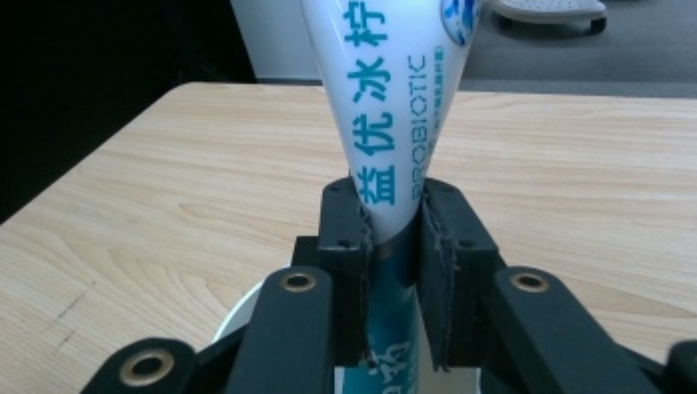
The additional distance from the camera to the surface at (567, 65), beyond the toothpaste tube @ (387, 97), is 143.5 centimeters.
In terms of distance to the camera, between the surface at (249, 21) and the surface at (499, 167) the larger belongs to the surface at (249, 21).
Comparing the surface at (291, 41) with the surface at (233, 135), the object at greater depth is the surface at (291, 41).
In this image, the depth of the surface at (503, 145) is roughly 31.4 centimeters.
